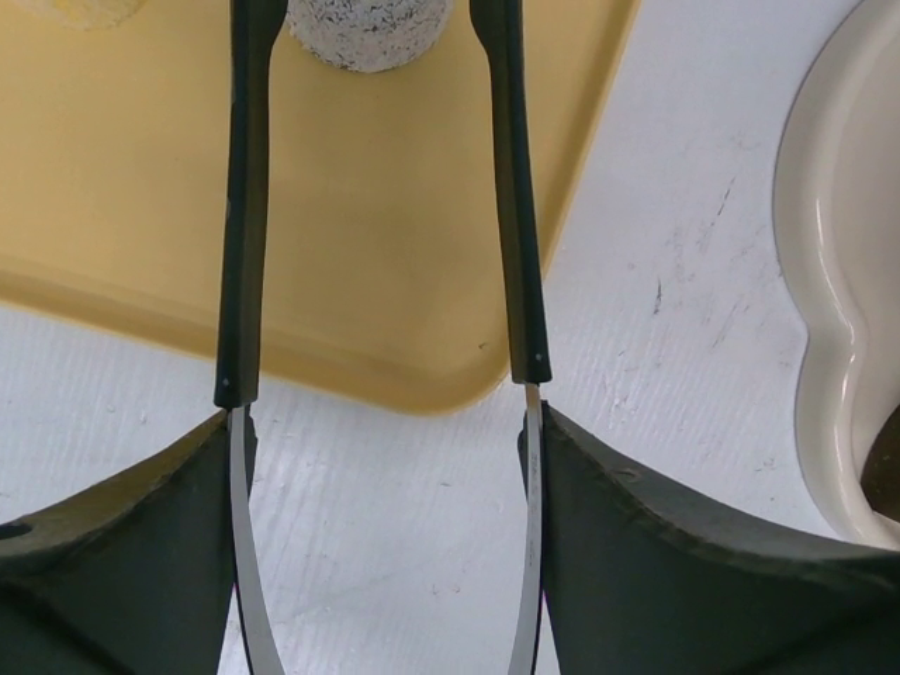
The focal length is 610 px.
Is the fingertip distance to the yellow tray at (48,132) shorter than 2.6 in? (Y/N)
N
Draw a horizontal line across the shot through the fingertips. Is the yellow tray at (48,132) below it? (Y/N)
N
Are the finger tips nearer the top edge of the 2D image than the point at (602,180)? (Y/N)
N
